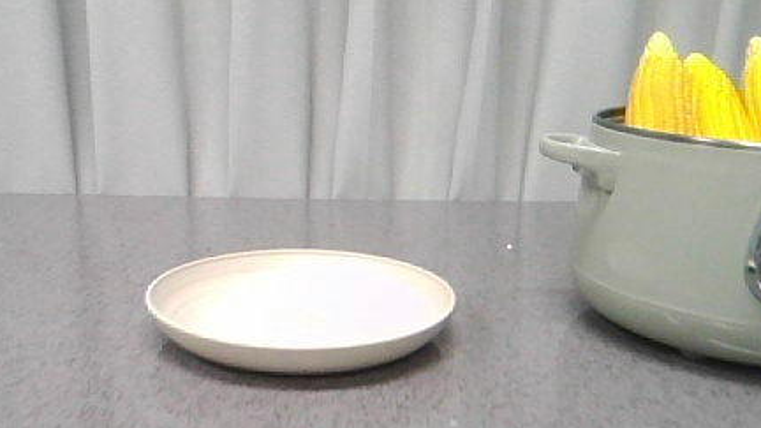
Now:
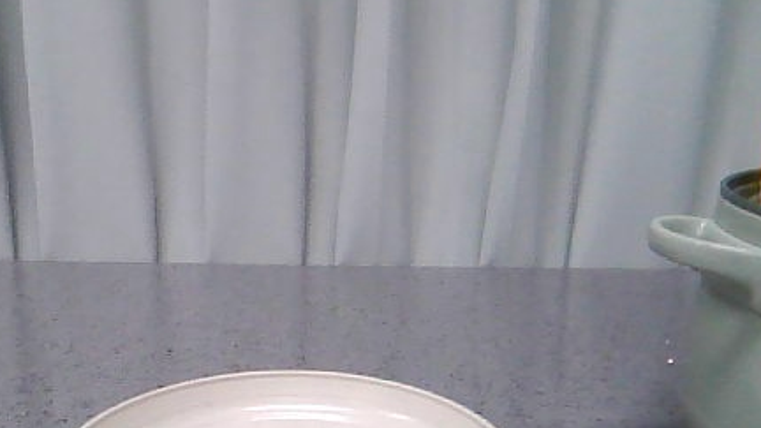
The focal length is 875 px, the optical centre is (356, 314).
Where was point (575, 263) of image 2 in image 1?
[526, 198]
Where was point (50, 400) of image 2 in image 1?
[128, 274]
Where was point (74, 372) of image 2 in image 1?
[142, 260]
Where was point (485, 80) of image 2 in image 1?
[451, 50]
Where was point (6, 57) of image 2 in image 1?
[71, 31]
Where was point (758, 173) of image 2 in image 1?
[624, 107]
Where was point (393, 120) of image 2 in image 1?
[378, 82]
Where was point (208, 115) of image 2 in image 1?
[231, 77]
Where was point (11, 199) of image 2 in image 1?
[74, 146]
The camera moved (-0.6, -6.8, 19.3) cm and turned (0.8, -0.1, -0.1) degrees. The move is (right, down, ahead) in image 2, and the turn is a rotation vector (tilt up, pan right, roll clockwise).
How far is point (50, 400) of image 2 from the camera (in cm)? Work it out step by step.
Same point in image 1: (128, 274)
Lens distortion: small
Without the rotation = (128, 274) rotated by (-0.8, 0.1, 0.1) degrees = (130, 286)
Shift in y = 286 - 400 = -114 px
Pixels from centre = 286 - 314 = -28 px
Depth = (focal length * move down - pixels from centre * move ahead) / shift = (875 * (-6.8) - (-28) * 19.3) / (-114) = (-5950 - (-540.4)) / (-114) = -5409.6 / (-114) = 47.5 cm
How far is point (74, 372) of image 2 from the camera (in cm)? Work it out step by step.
Same point in image 1: (142, 260)
Lens distortion: small
Without the rotation = (142, 260) rotated by (-0.8, 0.1, 0.1) degrees = (144, 272)
Shift in y = 272 - 372 = -100 px
Pixels from centre = 272 - 314 = -42 px
Depth = (focal length * move down - pixels from centre * move ahead) / shift = (875 * (-6.8) - (-42) * 19.3) / (-100) = (-5950 - (-810.6)) / (-100) = -5139.4 / (-100) = 51.4 cm
